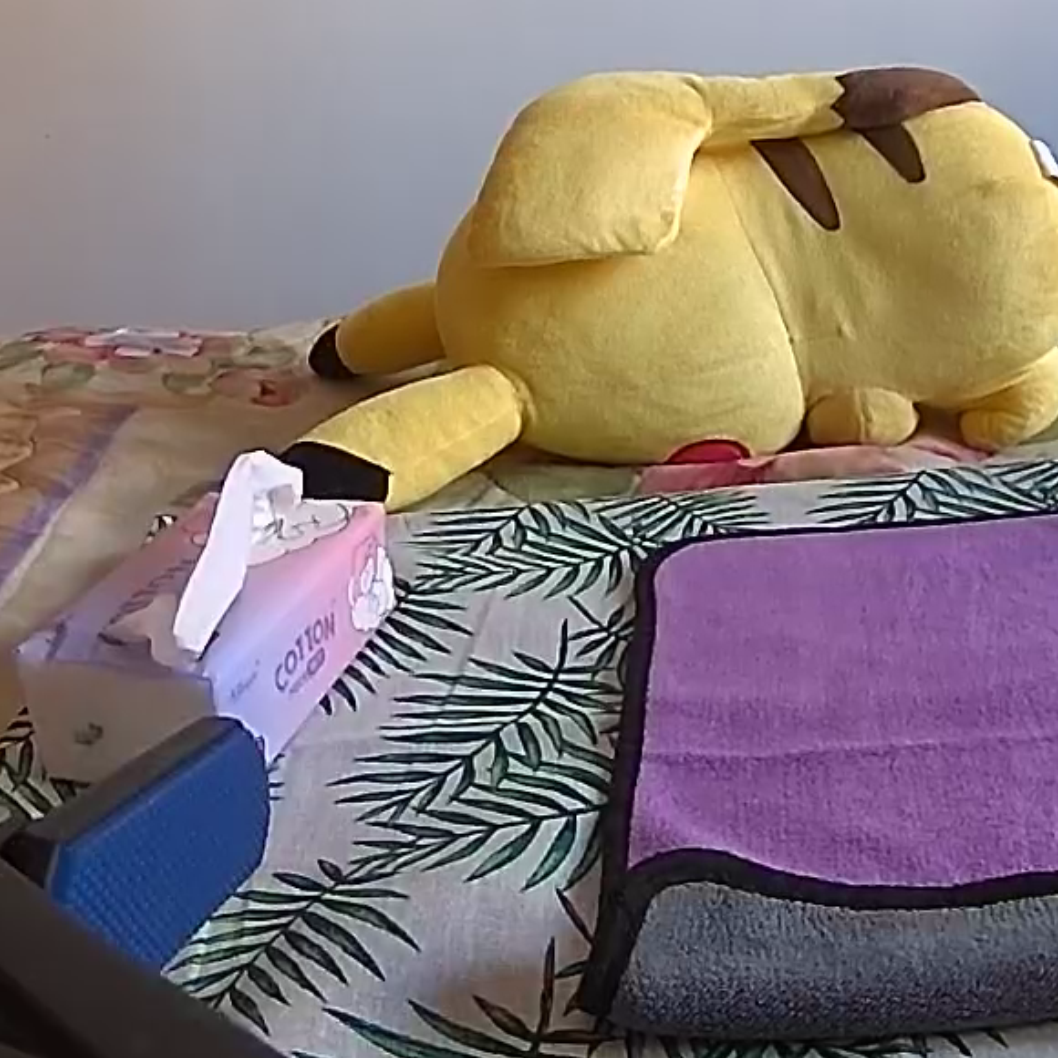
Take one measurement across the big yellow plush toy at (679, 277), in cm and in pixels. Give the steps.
Physical span ≈ 21.2 cm
Edge pixels: (659, 72), (696, 443)
Span in pixels = √((696 − 659)² + (443 − 72)²) = 373 px
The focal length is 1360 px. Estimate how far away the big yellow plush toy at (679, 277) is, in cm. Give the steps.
Depth = focal length × physical span ÷ span in pixels = 1360 × 21.2 ÷ 373 = 77.3 cm
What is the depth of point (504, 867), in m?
0.387
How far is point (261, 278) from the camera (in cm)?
178.8
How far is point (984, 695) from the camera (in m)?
0.468
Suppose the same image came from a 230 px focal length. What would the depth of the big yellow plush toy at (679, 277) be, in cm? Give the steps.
Depth = focal length × physical span ÷ span in pixels = 230 × 21.2 ÷ 373 = 13.1 cm
